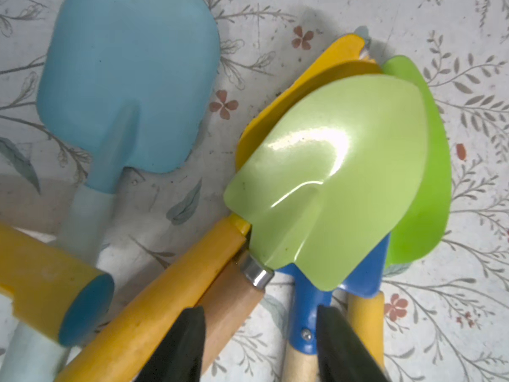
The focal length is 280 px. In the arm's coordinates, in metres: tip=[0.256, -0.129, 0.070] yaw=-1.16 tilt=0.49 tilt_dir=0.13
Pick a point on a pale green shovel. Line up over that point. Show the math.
Pale green shovel: at (329, 179)
Going straight down, the gripper lands at: (243, 278)
Error right in the image ≈ 0.038 m
Error up in the image ≈ 0.043 m
Image right, in the arm's axes = (cos(yaw), sin(yaw)) = (cos(-1.16), sin(-1.16)) = (0.399, -0.917)
Image up, in the arm's axes = (-sin(yaw), cos(yaw)) = (0.917, 0.399)
Move = error right × image right + error up × image up = 0.038 × (0.399, -0.917) + 0.043 × (0.917, 0.399) = (0.055, -0.018) m
Goal = tip + move = (0.256, -0.129) + (0.055, -0.018) = (0.311, -0.147) m
Distance to move = √(0.055² + (-0.018)²) = 0.058 m
Lined up to begin with (within 0.02 m)? 0.058 ≥ 0.02, so no
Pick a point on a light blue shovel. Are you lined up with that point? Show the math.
Light blue shovel: at (132, 70)
Going straight down, the gripper lands at: (243, 278)
Error right in the image ≈ -0.050 m
Error up in the image ≈ 0.091 m
Image right, in the arm's axes = (cos(yaw), sin(yaw)) = (cos(-1.16), sin(-1.16)) = (0.399, -0.917)
Image up, in the arm's axes = (-sin(yaw), cos(yaw)) = (0.917, 0.399)
Move = error right × image right + error up × image up = -0.050 × (0.399, -0.917) + 0.091 × (0.917, 0.399) = (0.063, 0.082) m
Goal = tip + move = (0.256, -0.129) + (0.063, 0.082) = (0.319, -0.047) m
Distance to move = √(0.063² + 0.082²) = 0.103 m
Lined up (within 0.02 m)? 0.103 ≥ 0.02, so no
